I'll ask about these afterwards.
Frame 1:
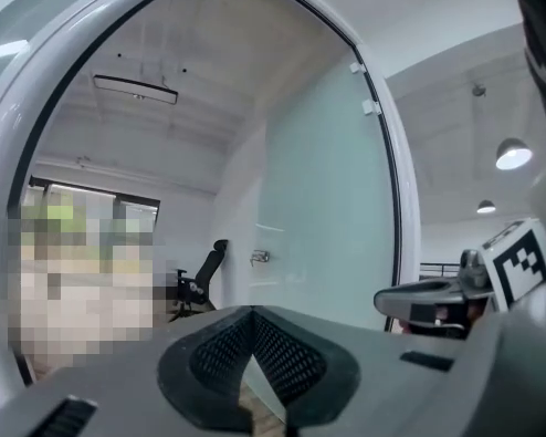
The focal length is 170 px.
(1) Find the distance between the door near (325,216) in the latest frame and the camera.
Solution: 811 millimeters
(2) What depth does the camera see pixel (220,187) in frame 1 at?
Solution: 2962 millimeters
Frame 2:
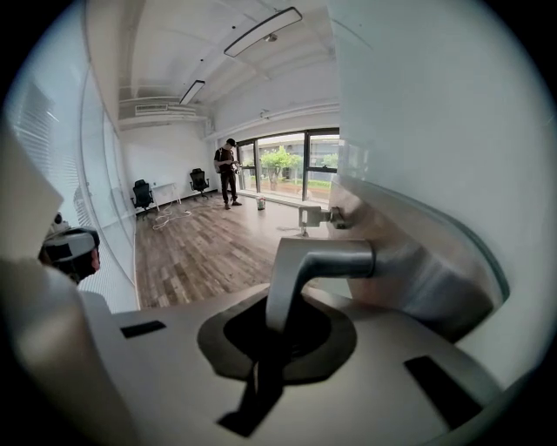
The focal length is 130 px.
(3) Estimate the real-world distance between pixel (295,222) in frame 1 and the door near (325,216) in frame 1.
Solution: 206 millimeters
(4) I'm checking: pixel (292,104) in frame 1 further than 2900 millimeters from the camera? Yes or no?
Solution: No
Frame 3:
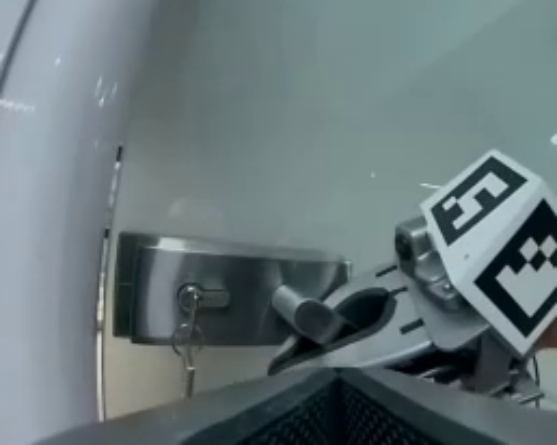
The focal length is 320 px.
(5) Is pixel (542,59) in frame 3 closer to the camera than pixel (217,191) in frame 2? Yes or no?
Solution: Yes
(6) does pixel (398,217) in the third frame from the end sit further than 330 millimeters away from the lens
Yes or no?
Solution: Yes
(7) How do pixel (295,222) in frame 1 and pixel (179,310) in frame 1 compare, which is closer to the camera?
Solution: Pixel (295,222) in frame 1
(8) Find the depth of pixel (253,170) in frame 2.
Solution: 4014 millimeters
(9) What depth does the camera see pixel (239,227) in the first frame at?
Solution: 1929 millimeters
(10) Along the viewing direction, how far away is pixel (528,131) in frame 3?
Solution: 476 millimeters
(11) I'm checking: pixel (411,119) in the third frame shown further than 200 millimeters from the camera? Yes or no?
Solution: Yes
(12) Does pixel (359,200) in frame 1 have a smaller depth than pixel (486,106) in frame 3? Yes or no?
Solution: No
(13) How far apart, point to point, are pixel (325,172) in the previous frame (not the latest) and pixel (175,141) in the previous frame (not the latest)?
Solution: 4750 millimeters
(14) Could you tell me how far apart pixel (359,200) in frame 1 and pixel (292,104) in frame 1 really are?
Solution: 978 millimeters
